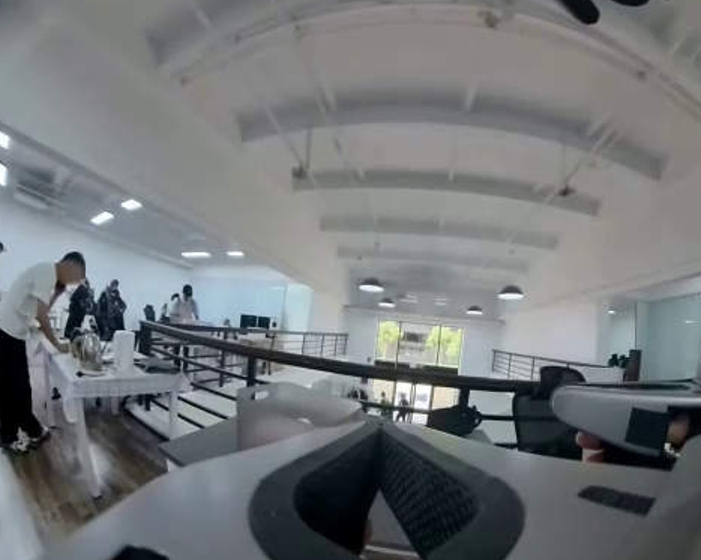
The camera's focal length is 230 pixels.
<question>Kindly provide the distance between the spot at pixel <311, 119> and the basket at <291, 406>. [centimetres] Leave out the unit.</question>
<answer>296</answer>
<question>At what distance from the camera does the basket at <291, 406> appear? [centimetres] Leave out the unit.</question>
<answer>77</answer>
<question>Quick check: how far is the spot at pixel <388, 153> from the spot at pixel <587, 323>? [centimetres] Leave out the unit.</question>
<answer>480</answer>
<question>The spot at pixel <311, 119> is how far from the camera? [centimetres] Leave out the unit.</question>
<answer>249</answer>
